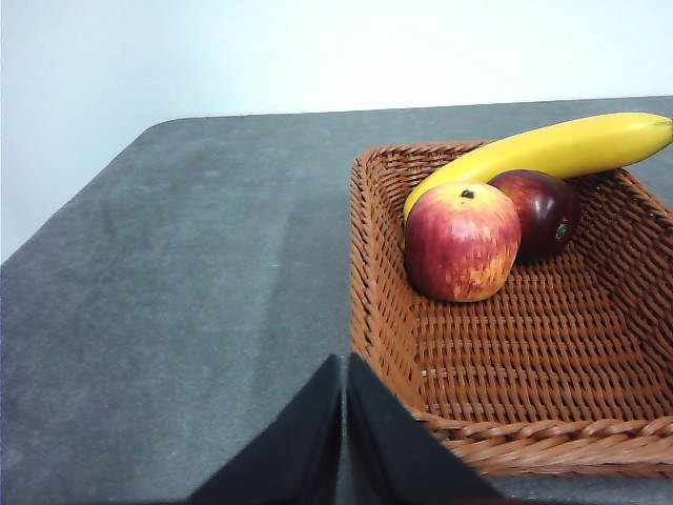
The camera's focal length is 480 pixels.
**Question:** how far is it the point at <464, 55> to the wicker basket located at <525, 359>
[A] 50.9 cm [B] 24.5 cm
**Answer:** A

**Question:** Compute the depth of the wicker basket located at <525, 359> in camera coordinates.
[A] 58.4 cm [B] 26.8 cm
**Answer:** B

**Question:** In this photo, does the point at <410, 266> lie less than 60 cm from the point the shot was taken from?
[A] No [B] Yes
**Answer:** B

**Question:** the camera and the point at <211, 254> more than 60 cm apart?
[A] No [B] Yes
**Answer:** A

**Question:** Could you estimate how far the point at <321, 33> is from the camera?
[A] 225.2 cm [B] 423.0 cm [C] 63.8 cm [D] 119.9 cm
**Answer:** C

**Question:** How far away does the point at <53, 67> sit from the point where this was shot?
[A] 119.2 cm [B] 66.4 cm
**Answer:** B

